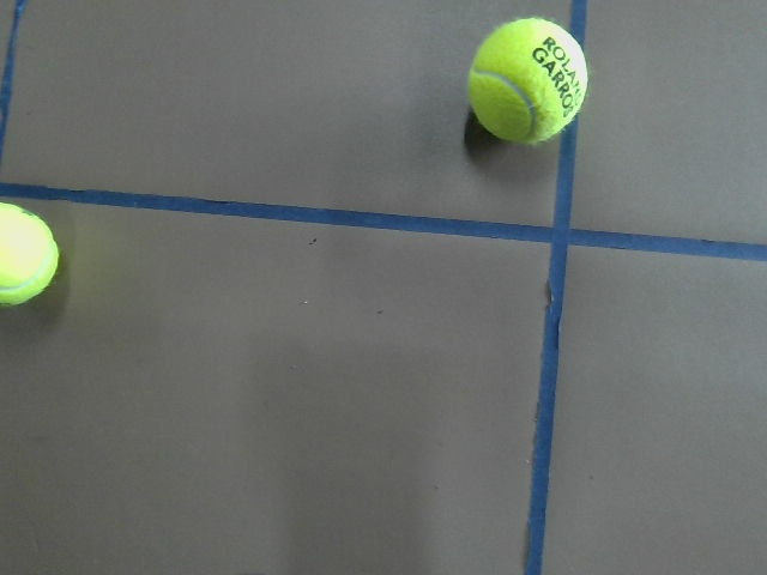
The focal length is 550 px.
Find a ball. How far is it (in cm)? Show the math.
Location: (529, 77)
Edge pixels: (469, 80), (586, 80)
Span in the image = 586 - 469 = 117 px
Real span ≈ 6.5 cm
Distance = focal length * real span / span in the image = 550 * 6.5 / 117 = 30.6 cm
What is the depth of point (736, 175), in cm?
34.5
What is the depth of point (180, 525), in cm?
36.7
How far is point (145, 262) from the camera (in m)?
0.385
